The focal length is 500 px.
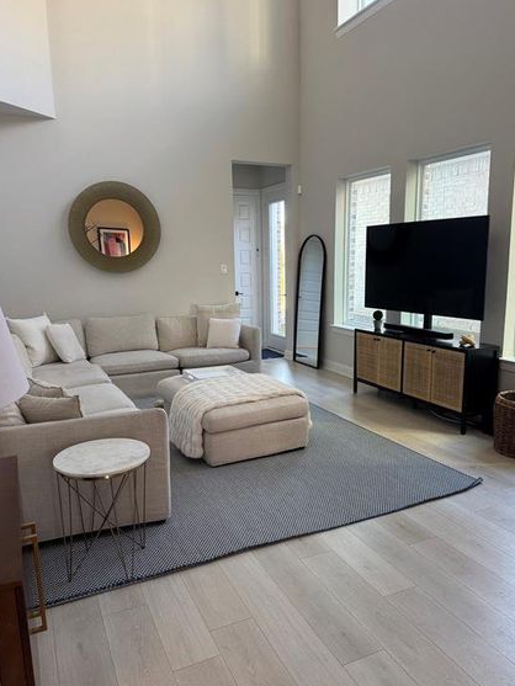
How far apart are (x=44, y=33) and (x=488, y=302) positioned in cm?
497

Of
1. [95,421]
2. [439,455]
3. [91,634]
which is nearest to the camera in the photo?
[91,634]

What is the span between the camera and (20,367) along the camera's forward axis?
1433 mm

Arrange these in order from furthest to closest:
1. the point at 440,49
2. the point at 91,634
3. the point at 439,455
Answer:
1. the point at 440,49
2. the point at 439,455
3. the point at 91,634

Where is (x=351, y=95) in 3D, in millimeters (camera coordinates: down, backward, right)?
(-2690, -5431, 1025)

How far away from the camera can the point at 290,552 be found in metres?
2.40

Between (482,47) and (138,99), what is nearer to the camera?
(482,47)

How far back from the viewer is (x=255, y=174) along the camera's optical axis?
7471mm

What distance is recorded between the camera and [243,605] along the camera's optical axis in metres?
2.04

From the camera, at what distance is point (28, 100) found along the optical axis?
4895 mm

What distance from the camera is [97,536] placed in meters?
2.50

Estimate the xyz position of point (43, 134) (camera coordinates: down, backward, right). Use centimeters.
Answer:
(-218, -524, -223)

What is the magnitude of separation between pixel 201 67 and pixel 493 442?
510 centimetres

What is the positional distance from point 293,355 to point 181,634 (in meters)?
5.07

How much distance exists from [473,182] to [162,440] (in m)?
3.38

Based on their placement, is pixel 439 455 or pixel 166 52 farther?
pixel 166 52

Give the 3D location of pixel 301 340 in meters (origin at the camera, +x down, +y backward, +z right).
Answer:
(-0.03, -6.62, 0.58)

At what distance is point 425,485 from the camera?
3.01m

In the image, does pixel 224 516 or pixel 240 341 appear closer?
pixel 224 516

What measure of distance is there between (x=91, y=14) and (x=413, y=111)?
3.49 metres

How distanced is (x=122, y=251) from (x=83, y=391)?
2.40 m

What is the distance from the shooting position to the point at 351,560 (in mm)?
2322

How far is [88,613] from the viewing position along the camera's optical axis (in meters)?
2.00
